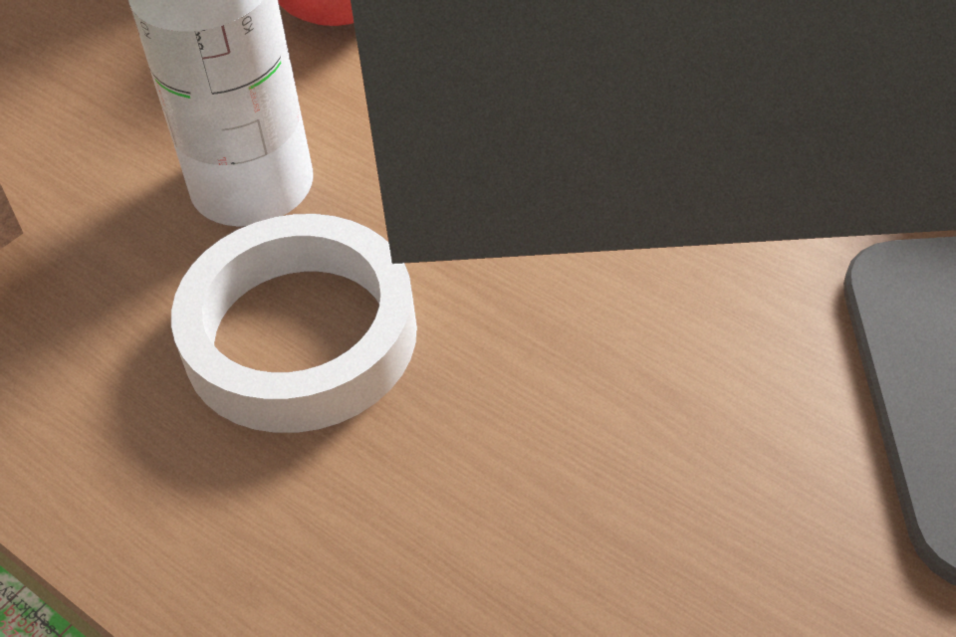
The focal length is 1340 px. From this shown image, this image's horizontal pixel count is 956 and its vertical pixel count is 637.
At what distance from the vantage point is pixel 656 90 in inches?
15.96

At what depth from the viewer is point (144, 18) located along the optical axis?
1.795ft

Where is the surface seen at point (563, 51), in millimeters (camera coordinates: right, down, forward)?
(25, -78, 393)

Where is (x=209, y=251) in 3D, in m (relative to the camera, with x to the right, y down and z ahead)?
(-0.118, -0.030, 0.590)

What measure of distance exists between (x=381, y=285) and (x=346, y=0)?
0.611 ft

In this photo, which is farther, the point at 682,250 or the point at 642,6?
the point at 682,250

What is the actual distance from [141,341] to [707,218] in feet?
0.882

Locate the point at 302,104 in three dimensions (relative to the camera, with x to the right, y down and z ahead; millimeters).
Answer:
(-90, -109, 685)

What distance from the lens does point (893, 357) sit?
551 millimetres

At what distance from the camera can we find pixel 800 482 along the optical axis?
0.527m

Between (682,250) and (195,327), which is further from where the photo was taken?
(682,250)

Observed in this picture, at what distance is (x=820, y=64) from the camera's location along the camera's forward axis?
400 mm

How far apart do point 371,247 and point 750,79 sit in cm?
22.7

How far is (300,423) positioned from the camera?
0.551 m

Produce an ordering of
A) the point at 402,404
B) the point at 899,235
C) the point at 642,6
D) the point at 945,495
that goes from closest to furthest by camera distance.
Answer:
the point at 642,6 < the point at 945,495 < the point at 402,404 < the point at 899,235

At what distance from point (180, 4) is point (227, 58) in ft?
0.106

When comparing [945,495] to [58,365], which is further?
[58,365]

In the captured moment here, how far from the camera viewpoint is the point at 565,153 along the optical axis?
425 millimetres

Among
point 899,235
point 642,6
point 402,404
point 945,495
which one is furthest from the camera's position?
point 899,235

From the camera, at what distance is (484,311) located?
0.591 m

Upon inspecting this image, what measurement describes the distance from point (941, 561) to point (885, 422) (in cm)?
6.3

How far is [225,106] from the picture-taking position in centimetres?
57.5

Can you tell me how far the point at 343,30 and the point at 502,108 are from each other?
1.096 ft
